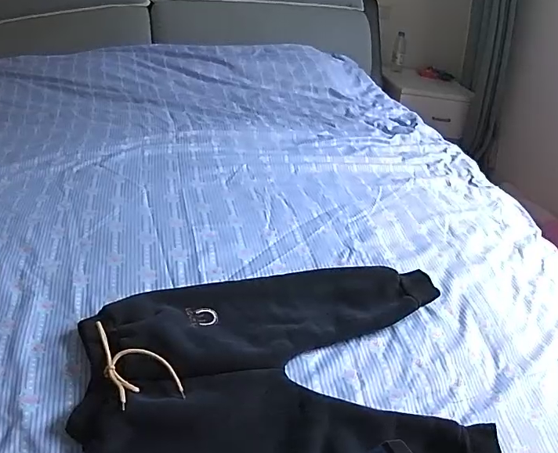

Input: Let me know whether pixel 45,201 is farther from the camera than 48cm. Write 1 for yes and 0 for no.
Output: 1
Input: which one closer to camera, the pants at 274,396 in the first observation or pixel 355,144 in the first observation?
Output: the pants at 274,396 in the first observation
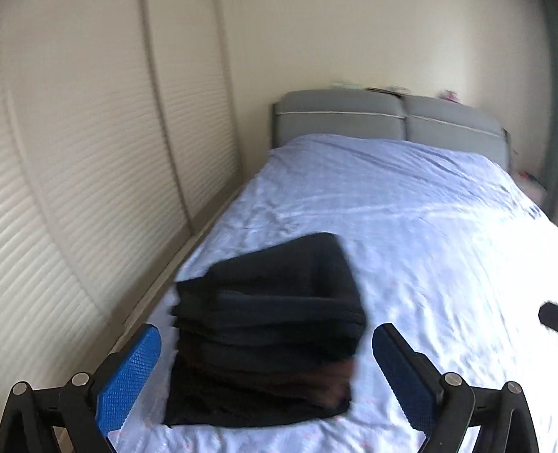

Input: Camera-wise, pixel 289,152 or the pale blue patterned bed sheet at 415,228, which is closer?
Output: the pale blue patterned bed sheet at 415,228
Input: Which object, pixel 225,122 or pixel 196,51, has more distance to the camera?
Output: pixel 225,122
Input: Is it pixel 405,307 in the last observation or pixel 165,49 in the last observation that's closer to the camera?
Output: pixel 405,307 in the last observation
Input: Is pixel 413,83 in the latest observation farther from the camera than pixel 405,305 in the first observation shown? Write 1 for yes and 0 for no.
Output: 1
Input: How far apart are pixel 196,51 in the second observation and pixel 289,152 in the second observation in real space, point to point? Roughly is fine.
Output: 101cm
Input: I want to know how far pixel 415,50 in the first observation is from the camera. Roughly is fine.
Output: 242cm
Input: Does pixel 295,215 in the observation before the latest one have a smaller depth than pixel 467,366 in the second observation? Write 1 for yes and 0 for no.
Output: 0
